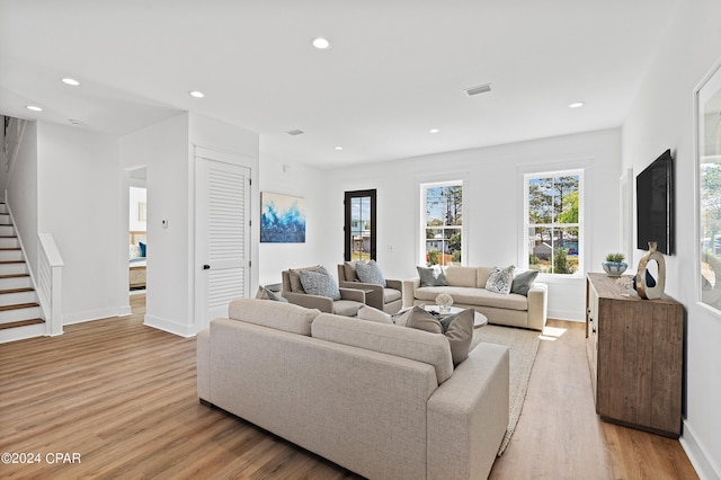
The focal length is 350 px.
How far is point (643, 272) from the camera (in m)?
2.279
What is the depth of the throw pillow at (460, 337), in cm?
185.9
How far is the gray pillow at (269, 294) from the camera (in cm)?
276.8
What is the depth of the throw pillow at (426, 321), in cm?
186.5
